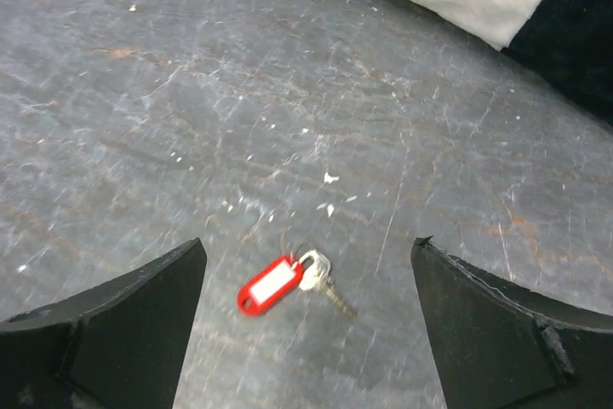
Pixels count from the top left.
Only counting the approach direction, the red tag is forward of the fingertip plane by 2.5 cm.
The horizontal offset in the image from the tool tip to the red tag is 3.0 cm to the left.
